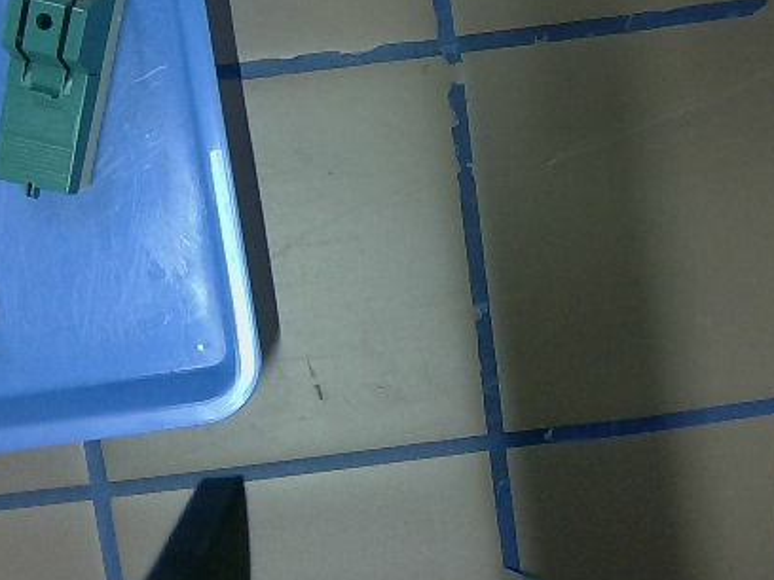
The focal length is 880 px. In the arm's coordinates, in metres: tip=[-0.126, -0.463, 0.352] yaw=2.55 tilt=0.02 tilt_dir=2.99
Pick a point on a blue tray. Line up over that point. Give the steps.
Blue tray: pixel (120, 332)
Going straight down, the gripper lands at: (452, 213)
Error right in the image ~ -0.196 m
Error up in the image ~ -0.069 m
Image right, in the arm's axes = (cos(yaw), sin(yaw)) = (cos(2.55), sin(2.55)) = (-0.830, 0.558)
Image up, in the arm's axes = (-sin(yaw), cos(yaw)) = (-0.558, -0.830)
Move = error right * image right + error up * image up = -0.196 * (-0.830, 0.558) + (-0.069) * (-0.558, -0.830) = (0.201, -0.052) m
New position = tip + move = (-0.126, -0.463) + (0.201, -0.052) = (0.075, -0.515) m
Distance to move = sqrt(0.201**2 + (-0.052)**2) = 0.208 m
Lined up to begin with (within 0.02 m)? 0.208 >= 0.02, so no
